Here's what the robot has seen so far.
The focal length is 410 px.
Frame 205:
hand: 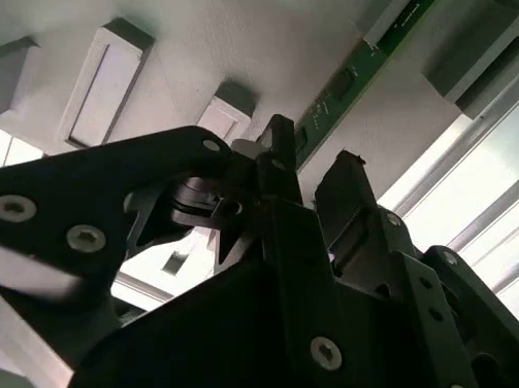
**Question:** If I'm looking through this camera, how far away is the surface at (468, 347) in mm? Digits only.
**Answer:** 97

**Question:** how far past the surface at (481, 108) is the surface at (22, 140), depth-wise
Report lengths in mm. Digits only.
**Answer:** 60

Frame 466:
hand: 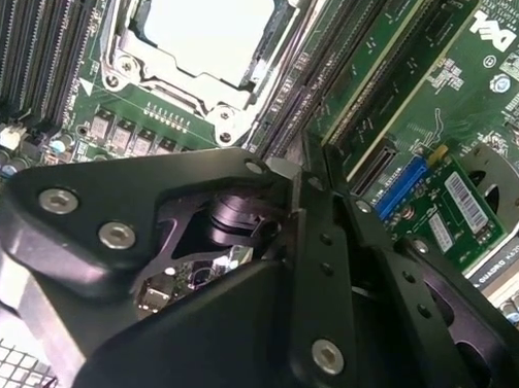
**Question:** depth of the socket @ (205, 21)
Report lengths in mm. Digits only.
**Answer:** 160

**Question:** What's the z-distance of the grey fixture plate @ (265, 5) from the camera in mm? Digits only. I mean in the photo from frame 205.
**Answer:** 149

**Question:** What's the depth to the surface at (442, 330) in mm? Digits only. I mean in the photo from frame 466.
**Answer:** 83

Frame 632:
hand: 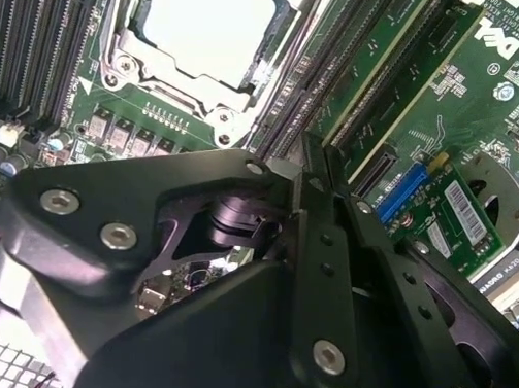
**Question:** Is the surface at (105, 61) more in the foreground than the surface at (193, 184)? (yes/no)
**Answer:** No

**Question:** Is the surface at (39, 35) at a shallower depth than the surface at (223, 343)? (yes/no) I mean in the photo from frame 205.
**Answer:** No

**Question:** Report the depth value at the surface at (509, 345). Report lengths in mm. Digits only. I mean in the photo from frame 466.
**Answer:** 92

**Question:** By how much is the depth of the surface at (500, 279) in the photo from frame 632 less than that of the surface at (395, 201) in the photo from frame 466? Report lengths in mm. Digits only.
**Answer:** 61

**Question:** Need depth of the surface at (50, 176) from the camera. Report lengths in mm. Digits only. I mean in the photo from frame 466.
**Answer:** 80

